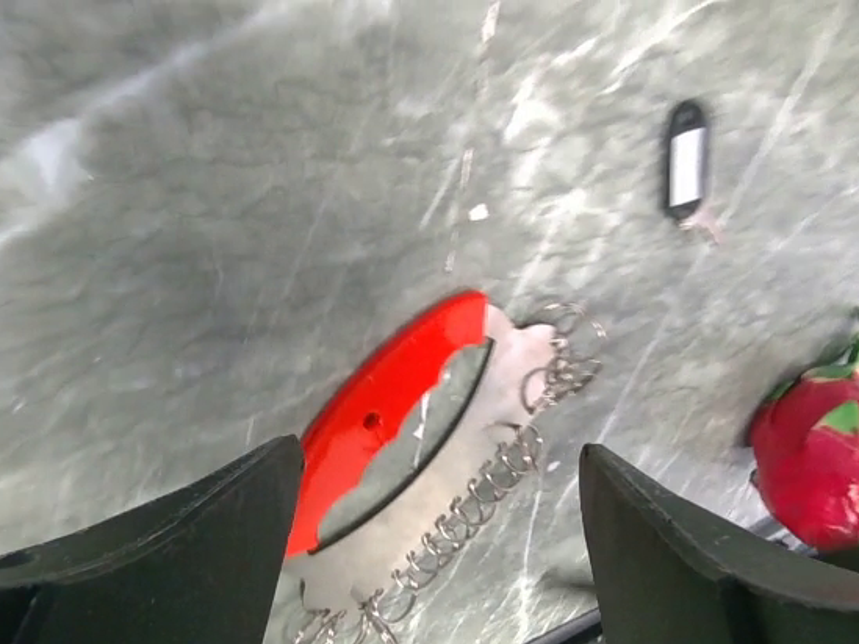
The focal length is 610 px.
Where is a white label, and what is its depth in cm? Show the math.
Location: (687, 147)
Edges: (685, 202), (687, 132)
Size in the image = √((687 − 685)² + (202 − 132)²) = 70 px
Physical size ≈ 2.9 cm
Distance from the camera = focal length × physical size ÷ size in the image = 610 × 2.9 ÷ 70 = 25.3 cm
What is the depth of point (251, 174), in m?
0.16
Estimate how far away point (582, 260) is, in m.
0.25
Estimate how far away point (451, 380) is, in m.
0.23
